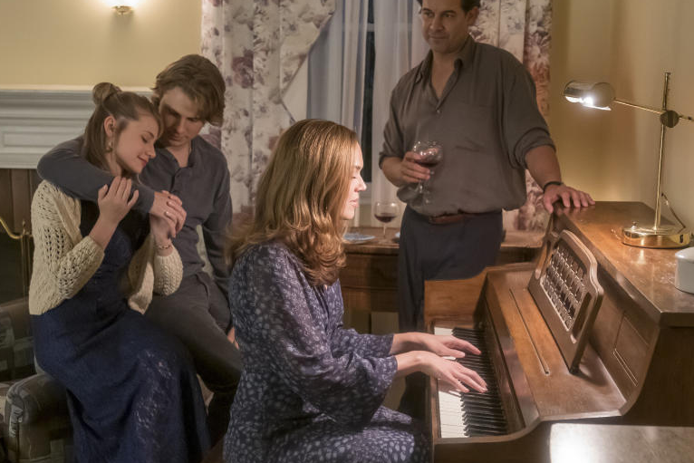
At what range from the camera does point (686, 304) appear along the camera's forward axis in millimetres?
1382

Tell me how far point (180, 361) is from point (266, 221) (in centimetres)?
70

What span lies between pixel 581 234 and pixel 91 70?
2.55 metres

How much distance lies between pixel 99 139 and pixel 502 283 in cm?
118

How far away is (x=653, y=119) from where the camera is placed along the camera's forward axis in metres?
2.67

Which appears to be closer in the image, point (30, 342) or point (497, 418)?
point (497, 418)

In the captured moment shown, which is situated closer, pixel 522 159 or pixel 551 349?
pixel 551 349

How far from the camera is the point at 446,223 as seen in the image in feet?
9.31

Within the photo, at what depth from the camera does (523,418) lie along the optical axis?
152cm

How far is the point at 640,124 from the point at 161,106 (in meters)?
1.57

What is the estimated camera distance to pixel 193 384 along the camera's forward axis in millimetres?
2319

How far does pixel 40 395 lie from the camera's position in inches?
89.5

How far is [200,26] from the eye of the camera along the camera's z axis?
3.69 metres

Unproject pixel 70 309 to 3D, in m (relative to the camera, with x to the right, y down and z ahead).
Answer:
(-0.75, 0.21, 2.29)

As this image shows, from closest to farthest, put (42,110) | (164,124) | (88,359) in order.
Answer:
(88,359) < (164,124) < (42,110)

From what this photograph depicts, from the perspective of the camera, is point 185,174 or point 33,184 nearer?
point 185,174

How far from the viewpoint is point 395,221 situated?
360 centimetres

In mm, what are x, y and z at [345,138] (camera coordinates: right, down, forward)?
(-3, -199, 1820)

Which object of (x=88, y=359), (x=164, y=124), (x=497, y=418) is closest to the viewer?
(x=497, y=418)

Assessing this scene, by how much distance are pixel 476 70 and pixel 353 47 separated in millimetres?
818

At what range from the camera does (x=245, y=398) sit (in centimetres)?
177

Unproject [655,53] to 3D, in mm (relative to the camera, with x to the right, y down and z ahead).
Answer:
(973, -560, 2698)

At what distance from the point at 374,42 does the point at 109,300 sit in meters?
1.72
